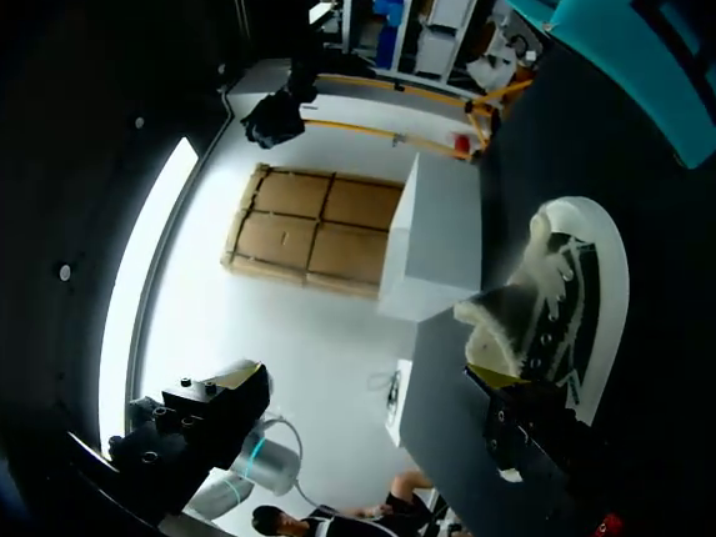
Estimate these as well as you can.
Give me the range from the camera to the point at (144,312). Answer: around 151.9 cm
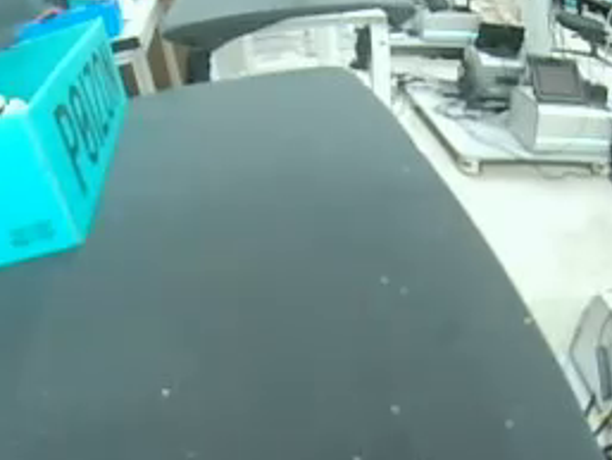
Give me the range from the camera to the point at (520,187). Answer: around 185.8 cm
